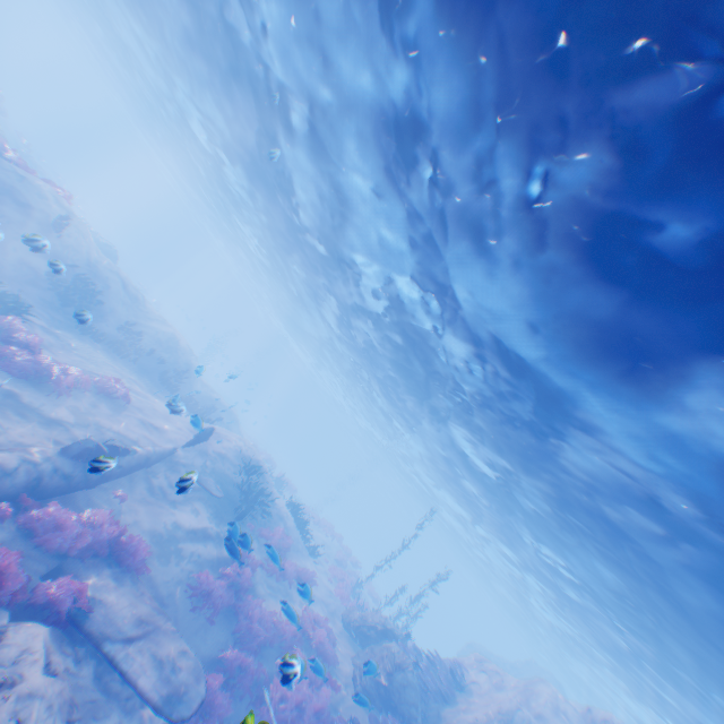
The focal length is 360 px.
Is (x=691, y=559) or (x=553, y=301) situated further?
(x=691, y=559)

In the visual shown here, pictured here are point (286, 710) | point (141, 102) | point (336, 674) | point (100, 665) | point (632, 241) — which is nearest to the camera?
point (632, 241)

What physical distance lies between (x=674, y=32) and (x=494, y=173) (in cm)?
362

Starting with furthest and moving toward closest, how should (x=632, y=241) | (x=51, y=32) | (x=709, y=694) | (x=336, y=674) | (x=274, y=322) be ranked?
(x=51, y=32), (x=274, y=322), (x=709, y=694), (x=336, y=674), (x=632, y=241)

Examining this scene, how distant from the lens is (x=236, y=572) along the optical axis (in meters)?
12.5

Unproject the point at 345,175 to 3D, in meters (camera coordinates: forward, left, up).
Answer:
(13.45, 0.61, 6.91)

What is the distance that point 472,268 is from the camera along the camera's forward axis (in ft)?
35.3

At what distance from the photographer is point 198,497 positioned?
13.9 metres

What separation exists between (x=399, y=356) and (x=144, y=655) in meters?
16.3

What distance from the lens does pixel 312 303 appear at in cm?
3098

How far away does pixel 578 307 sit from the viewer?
8.46 meters

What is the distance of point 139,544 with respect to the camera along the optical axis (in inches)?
393

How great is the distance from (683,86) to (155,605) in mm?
14312

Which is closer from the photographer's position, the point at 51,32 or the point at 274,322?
the point at 274,322

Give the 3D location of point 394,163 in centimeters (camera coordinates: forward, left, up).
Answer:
(1072, -95, 588)

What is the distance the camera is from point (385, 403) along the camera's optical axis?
3180 cm

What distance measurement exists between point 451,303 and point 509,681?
1900 cm

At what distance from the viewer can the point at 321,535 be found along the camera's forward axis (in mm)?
29719

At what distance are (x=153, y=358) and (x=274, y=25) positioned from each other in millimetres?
16742

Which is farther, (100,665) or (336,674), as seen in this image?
(336,674)

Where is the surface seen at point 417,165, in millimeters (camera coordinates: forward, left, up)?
(9953, -1540, 5396)

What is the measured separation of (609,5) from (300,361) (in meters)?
68.1

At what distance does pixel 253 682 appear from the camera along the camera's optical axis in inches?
439
